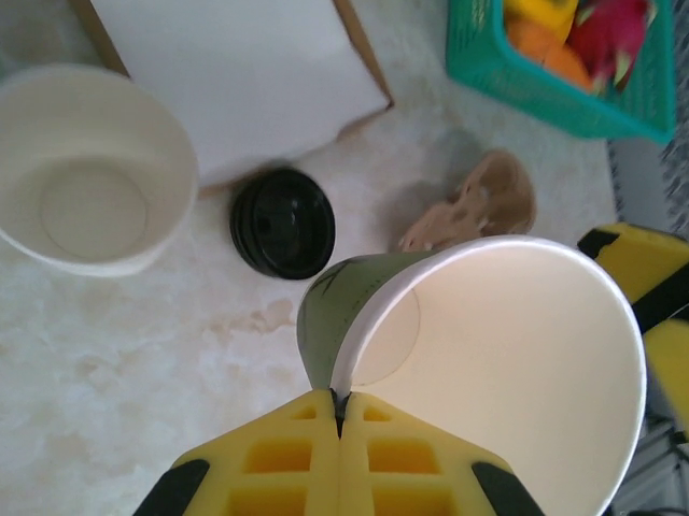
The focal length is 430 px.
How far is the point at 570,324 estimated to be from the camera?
0.412 ft

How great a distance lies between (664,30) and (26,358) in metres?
0.831

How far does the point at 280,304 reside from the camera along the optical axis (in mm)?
383

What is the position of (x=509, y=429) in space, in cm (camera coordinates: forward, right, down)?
(14.2, 5.8, 5.7)

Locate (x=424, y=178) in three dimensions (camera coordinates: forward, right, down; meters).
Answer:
(0.480, 0.099, -0.094)

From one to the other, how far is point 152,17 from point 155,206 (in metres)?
0.149

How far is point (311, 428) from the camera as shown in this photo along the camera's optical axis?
2.95 inches

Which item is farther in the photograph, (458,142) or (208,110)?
(458,142)

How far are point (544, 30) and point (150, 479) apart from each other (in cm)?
58.9

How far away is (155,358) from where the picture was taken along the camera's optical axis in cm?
32.8

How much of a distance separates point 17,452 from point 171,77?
283 millimetres

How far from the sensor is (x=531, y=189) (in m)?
0.491

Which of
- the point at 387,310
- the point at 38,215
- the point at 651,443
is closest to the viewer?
the point at 387,310

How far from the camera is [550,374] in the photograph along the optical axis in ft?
0.444

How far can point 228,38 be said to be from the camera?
0.339 metres

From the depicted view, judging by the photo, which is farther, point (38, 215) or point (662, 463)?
point (662, 463)

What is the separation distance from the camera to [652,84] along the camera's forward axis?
0.583m

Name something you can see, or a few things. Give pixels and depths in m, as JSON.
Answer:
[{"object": "lidless green paper cup", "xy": [484, 344], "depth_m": 0.160}]
